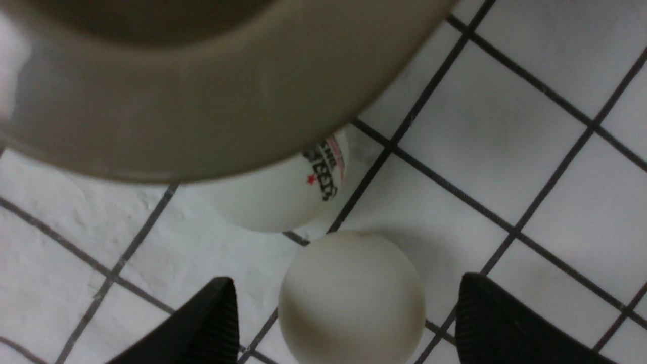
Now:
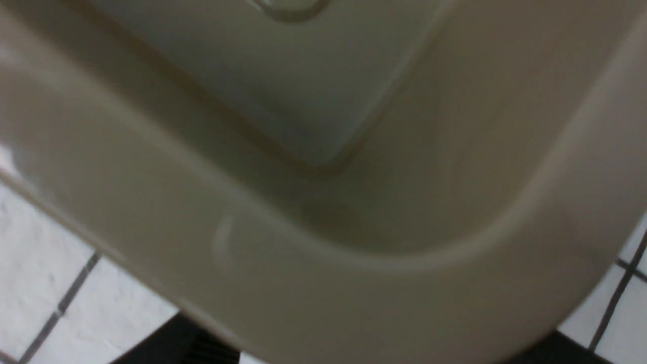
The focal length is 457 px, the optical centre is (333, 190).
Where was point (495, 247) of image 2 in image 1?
[252, 50]
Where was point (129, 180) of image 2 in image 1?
out of view
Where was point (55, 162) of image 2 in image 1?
out of view
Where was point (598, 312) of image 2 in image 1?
[541, 174]
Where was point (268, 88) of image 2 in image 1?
out of view
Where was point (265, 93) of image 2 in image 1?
out of view
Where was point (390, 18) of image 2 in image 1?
out of view
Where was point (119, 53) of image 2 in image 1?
out of view
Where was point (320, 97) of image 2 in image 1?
out of view
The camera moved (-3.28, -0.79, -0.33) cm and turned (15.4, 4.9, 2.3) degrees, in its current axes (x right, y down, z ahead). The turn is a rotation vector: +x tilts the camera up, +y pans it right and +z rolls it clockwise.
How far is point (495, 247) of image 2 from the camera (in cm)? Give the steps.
Match in image 1: (252, 50)
Lens distortion: small
Corrected for the turn = (252, 50) rotated by (-15.4, -4.9, -2.3) degrees = (212, 180)
Shift in x = 212 - 495 = -283 px
Pixels from centre = 212 - 333 = -121 px
Depth = (focal length · move right - pixels from centre · move ahead) / shift = (457 · (-3.28) - (-121) · (-0.33)) / (-283) = (-1498.96 - 39.93) / (-283) = -1538.89 / (-283) = 5.4 cm
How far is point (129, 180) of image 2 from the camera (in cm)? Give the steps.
Match in image 1: out of view, so can't triangulate
Depth by eye ≈ 4.9 cm
